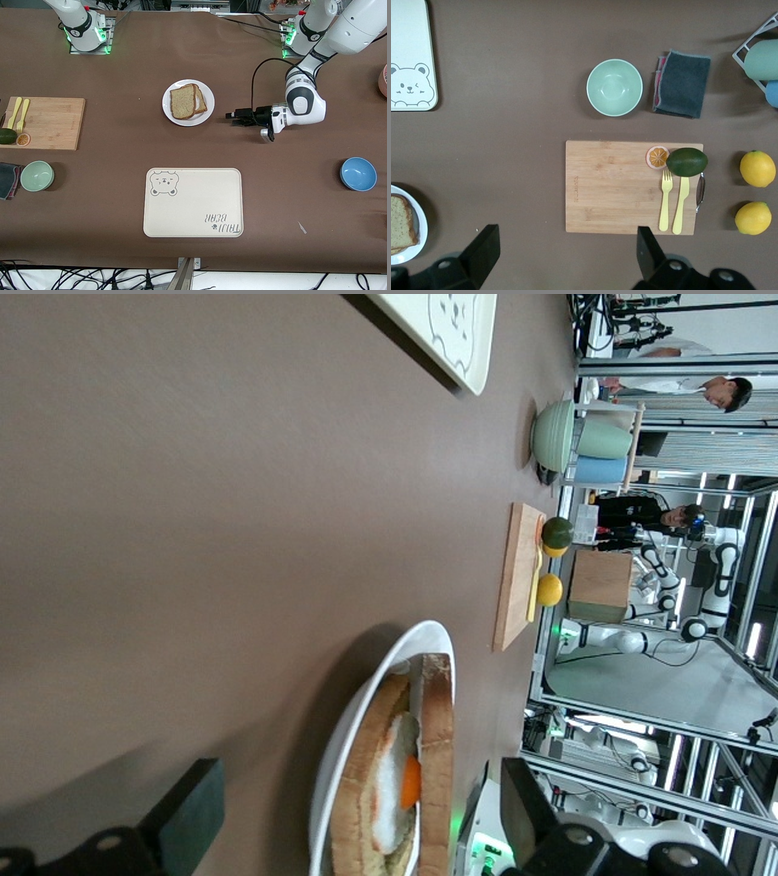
Q: Straight-line distance, gripper fingertips to the fried egg seen at (395, 773)? No need to be exact. Tell me briefly.
A: The fried egg seen at (395, 773) is 14 centimetres away.
